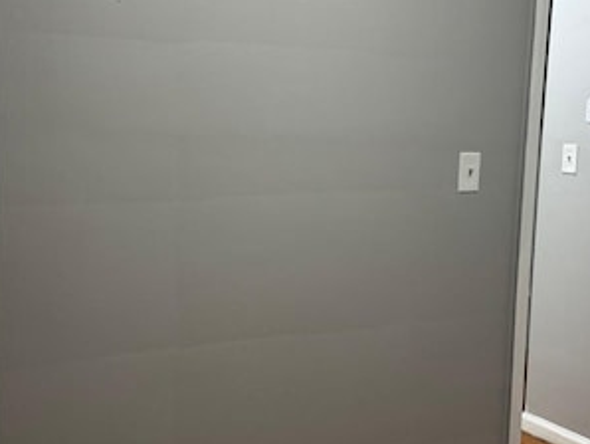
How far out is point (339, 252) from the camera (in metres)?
2.41

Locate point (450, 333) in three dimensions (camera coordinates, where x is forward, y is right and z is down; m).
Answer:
(2.66, 0.48, 0.34)

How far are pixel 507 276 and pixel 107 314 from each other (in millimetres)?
1297

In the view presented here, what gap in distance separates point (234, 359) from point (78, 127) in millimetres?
737

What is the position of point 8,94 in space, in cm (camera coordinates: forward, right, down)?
(192, -64, -28)

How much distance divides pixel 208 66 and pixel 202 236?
427mm

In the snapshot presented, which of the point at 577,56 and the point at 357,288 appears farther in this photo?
the point at 577,56

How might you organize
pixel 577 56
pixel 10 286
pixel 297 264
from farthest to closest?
pixel 577 56 > pixel 297 264 > pixel 10 286

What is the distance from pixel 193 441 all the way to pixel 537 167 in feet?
4.43

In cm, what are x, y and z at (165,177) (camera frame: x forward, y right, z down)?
(212, -32, -11)

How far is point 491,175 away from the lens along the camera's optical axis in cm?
264

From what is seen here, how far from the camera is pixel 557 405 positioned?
385cm

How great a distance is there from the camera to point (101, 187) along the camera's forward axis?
80.4 inches

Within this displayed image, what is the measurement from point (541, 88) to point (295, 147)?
0.88 meters

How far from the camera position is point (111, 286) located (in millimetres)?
2087

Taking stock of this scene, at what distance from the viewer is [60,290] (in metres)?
2.03

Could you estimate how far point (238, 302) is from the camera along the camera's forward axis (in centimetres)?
227

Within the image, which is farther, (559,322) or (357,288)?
(559,322)

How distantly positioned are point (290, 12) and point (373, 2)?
0.26 m

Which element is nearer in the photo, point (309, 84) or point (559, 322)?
point (309, 84)

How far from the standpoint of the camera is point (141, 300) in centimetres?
213

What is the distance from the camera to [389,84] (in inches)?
95.0

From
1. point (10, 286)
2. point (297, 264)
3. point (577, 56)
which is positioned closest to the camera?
point (10, 286)
